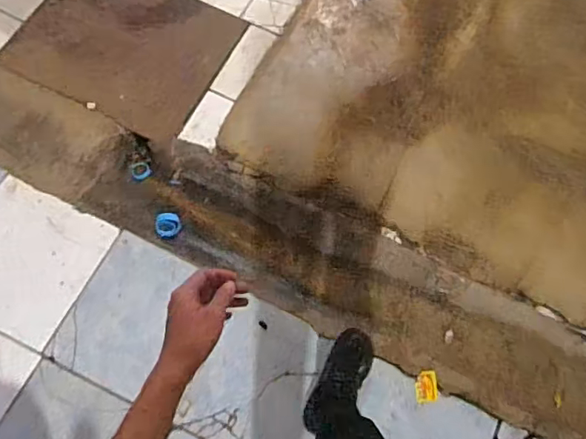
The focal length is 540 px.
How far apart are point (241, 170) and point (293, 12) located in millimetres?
621

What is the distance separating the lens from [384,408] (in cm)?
145.6

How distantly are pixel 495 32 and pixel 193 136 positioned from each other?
3.786 ft

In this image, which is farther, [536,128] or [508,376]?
[536,128]

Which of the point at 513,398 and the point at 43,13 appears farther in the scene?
the point at 43,13

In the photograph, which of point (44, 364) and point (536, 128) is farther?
point (536, 128)

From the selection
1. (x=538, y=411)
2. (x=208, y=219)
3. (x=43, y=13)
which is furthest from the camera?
(x=43, y=13)

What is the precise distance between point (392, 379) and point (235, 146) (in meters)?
0.853

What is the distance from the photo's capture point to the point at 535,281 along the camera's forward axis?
160.0 cm

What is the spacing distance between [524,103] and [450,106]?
0.268 m

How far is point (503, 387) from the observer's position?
150.0cm

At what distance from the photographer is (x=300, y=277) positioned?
163.4 centimetres

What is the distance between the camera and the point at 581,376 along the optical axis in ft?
4.779

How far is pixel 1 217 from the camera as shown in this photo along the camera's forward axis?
5.358ft

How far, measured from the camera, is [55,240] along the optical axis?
1623 mm

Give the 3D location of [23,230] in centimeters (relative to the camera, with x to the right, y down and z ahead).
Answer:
(-79.1, 3.3, 162.5)

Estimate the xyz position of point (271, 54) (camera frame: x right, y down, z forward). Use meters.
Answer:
(-0.071, -0.560, 1.838)

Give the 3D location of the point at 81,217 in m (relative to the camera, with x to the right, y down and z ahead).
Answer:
(-0.636, -0.006, 1.654)

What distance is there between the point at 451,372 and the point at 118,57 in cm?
146.7

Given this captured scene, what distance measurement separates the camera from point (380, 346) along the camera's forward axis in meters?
1.553

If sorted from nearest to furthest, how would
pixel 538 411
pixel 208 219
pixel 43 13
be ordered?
pixel 538 411 → pixel 208 219 → pixel 43 13

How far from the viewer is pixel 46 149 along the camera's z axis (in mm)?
1705

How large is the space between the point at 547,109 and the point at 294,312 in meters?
1.083
